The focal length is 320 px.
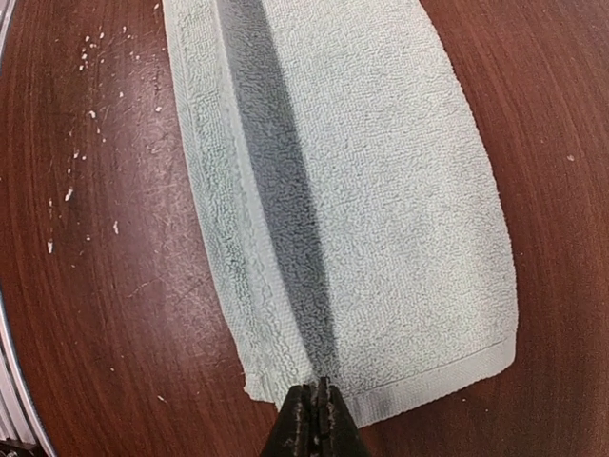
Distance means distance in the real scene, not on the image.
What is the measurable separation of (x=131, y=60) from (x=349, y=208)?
145 mm

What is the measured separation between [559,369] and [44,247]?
297mm

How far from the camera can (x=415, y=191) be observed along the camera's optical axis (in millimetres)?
131

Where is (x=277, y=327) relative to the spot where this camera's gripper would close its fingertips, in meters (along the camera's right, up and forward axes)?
(-0.015, 0.012, 0.039)

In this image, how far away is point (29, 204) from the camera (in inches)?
5.75

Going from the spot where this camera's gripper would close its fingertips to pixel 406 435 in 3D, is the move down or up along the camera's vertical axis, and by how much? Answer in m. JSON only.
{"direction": "down", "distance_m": 0.046}

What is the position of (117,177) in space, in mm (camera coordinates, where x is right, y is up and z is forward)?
(-97, 25, 143)

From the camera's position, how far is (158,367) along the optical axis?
0.137m

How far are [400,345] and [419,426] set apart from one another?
0.047 meters

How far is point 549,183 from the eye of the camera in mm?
131

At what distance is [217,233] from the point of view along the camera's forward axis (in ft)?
0.448

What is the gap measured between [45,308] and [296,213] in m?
0.161

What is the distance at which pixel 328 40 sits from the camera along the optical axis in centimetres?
13.4

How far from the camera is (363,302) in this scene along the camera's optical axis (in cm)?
13.1

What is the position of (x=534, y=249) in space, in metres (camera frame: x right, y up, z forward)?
(0.109, -0.011, 0.130)

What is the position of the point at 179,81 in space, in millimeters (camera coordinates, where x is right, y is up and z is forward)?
(-65, 72, 141)

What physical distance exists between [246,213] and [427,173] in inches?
3.11

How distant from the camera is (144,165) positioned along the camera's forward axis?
0.142m

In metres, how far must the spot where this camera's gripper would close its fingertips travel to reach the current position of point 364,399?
0.049

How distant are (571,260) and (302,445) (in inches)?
6.14

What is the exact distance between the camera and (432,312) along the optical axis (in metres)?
0.130

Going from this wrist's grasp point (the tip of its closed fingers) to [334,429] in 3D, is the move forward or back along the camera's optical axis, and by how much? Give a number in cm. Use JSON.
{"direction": "back", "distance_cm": 2.6}
